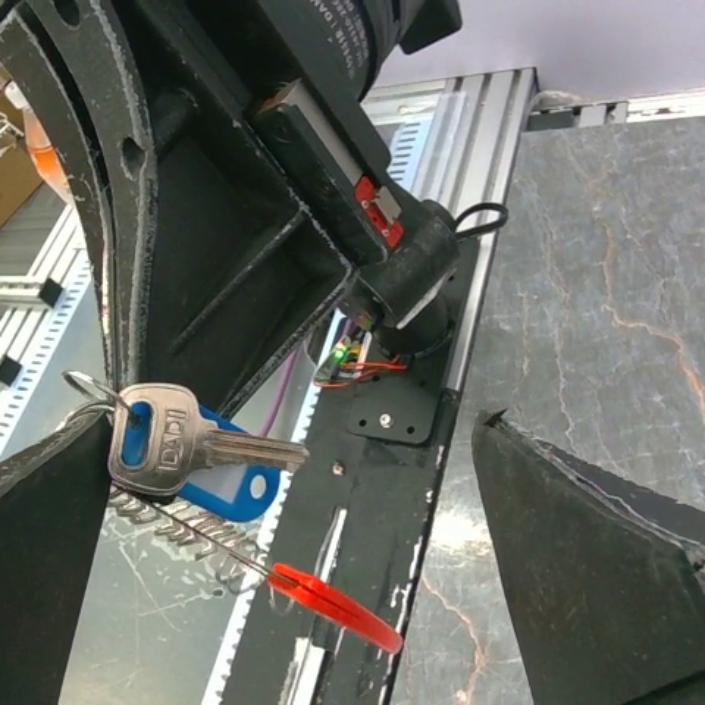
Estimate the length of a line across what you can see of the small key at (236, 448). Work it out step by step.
Physical size ≈ 4.9 cm
Endpoints: (113, 434), (306, 457)
Apparent size = √((306 − 113)² + (457 − 434)²) = 194 px
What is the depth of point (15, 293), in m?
0.771
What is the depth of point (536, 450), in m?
0.114
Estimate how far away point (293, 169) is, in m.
0.157
